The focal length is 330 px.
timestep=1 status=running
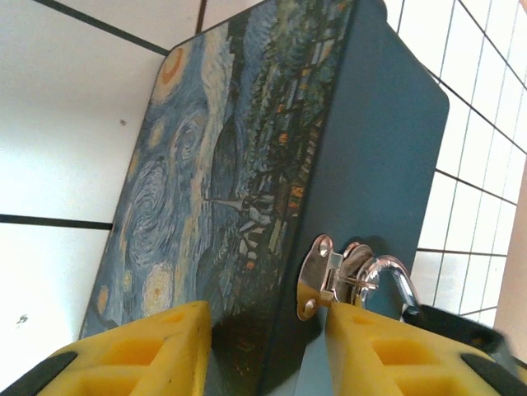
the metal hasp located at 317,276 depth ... 0.088 m
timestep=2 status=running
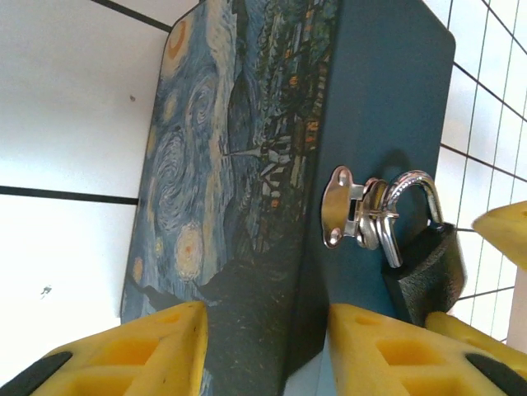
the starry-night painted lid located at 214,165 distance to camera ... 0.113 m
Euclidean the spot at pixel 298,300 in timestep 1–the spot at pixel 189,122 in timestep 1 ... 0.085 m
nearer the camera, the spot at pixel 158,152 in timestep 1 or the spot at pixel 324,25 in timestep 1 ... The spot at pixel 324,25 in timestep 1
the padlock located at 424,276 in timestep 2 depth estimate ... 0.110 m
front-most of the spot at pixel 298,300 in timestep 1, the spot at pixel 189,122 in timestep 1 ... The spot at pixel 298,300 in timestep 1
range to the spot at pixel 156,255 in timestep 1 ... 0.133 m
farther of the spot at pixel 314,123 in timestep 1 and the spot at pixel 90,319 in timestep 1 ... The spot at pixel 90,319 in timestep 1
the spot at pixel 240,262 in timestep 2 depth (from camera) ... 0.095 m
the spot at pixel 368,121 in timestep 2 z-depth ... 0.095 m
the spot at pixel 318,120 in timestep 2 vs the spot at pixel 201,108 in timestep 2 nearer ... The spot at pixel 318,120 in timestep 2
